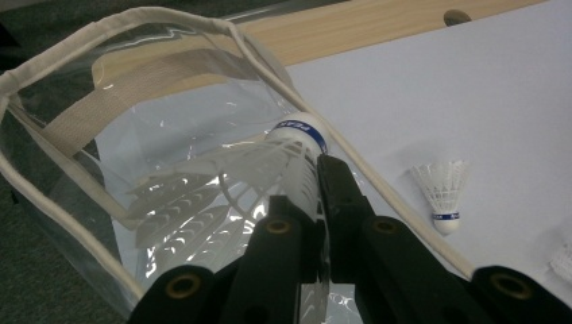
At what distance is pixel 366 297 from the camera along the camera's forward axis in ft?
0.228

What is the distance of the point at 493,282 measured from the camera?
5.8cm

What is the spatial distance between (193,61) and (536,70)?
19.11 inches

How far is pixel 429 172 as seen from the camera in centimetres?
30.6

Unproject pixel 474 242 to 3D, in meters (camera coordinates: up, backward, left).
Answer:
(-0.091, -0.332, -0.215)

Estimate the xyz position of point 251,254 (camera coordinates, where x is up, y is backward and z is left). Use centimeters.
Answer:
(-2.0, -6.3, 0.8)

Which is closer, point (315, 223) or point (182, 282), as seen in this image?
point (182, 282)

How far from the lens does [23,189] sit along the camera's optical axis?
13.1cm

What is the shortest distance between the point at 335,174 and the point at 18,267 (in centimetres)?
122.9

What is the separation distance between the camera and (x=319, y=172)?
11.1 cm

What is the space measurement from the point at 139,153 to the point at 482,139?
422 mm

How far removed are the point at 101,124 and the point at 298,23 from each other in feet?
1.060

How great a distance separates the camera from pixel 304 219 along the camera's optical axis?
8.4cm

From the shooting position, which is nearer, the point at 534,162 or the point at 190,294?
the point at 190,294

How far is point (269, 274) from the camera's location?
0.057m

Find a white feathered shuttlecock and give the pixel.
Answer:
[270,165]

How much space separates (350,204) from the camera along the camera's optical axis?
0.079 metres

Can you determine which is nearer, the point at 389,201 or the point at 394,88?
the point at 389,201
